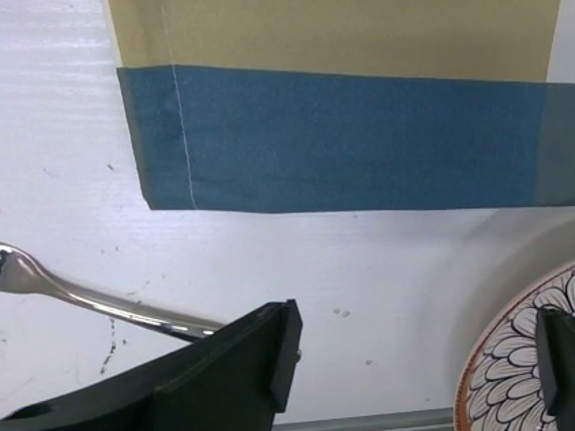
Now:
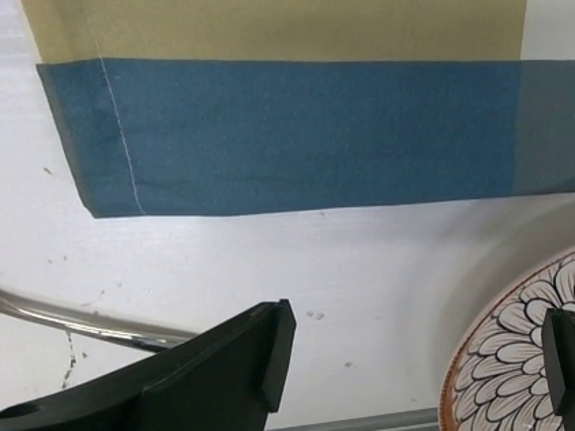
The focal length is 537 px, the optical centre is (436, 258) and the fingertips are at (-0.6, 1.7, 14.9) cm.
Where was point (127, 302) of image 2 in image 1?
[169, 293]
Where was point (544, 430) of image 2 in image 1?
out of view
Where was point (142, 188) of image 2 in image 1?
[197, 184]
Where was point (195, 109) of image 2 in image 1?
[251, 114]
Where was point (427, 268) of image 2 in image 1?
[449, 271]
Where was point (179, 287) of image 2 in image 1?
[219, 280]
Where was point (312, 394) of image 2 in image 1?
[332, 390]
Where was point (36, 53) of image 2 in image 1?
[118, 58]
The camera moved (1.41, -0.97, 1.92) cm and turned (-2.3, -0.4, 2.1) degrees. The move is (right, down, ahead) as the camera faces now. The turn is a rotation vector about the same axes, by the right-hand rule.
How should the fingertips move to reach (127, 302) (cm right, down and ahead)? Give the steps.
In image 1: (169, 293)
Lens distortion: small
Corrected for the turn = (169, 293) rotated by (2.3, 0.4, -2.1) degrees = (175, 281)
Shift in x = 175 - 127 = 48 px
Pixels from centre = 175 - 436 = -261 px
Depth = (focal length × move right - pixels from centre × move ahead) / shift = (537 × 1.41 - (-261) × 1.92) / 48 = (757.17 - (-501.12)) / 48 = 1258.29 / 48 = 26.2 cm
Right of the camera = (x - centre x) × depth / focal length = (127 - 436) × 26.2 / 537 = -15.1 cm
Down from the camera = (y - centre y) × depth / focal length = (302 - 258) × 26.2 / 537 = 2.1 cm
Offset = (right, down, depth) - fingertips = (-15.1, 2.1, 26.2) - (-0.6, 1.7, 14.9) = (-14.5, 0.4, 11.3) cm
If I closed now, would that point be between the fingertips? no
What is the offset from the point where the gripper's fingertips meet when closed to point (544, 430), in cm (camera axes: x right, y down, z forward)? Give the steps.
In image 1: out of view, so can't triangulate
Estimated depth ≈ 34.7 cm
Right of the camera = (x - centre x) × depth / focal length = (544 - 436) × 34.7 / 537 = 7.0 cm
Down from the camera = (y - centre y) × depth / focal length = (430 - 258) × 34.7 / 537 = 11.1 cm
Offset = (right, down, depth) - fingertips = (7.0, 11.1, 34.7) - (-0.6, 1.7, 14.9) = (7.6, 9.4, 19.8) cm
If I closed now, would that point be between the fingertips? no
